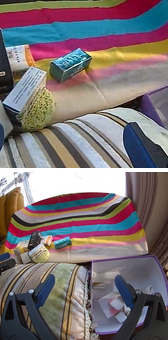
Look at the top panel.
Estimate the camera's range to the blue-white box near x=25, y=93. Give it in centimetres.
22.4 cm
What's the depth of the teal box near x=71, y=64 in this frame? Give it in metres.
0.303 m
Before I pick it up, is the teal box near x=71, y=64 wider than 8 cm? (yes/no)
No
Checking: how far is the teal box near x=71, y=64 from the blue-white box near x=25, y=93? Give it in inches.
4.1 in
